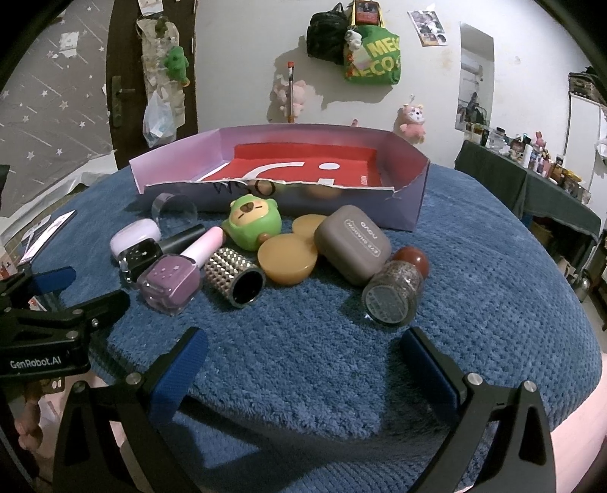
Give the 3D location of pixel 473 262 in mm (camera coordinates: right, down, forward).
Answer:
(145, 0, 161)

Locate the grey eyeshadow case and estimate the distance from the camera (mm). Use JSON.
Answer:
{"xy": [352, 248], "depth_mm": 136}

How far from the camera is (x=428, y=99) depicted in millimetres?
1044

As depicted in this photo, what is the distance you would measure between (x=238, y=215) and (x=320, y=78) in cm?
142.3

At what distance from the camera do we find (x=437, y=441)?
0.225ft

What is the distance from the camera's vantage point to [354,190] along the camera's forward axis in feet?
0.574

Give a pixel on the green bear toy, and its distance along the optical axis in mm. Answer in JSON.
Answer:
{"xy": [252, 224], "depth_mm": 156}

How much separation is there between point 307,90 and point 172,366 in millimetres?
1529

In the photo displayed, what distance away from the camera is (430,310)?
126mm

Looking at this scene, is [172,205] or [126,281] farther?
[172,205]

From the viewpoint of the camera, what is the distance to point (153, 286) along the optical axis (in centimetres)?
11.9

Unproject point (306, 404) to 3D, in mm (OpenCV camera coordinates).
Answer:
(1, 61, 88)

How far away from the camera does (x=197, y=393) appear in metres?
0.088

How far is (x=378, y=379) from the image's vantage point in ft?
0.314

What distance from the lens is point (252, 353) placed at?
0.108 meters

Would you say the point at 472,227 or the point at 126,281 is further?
the point at 472,227

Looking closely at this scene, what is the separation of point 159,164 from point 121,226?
102mm

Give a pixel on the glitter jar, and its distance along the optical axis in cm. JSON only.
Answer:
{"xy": [394, 296], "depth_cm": 10.8}

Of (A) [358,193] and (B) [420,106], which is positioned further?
(B) [420,106]

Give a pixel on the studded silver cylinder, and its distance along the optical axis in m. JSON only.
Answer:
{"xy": [235, 281], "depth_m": 0.118}

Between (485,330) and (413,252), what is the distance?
0.234ft
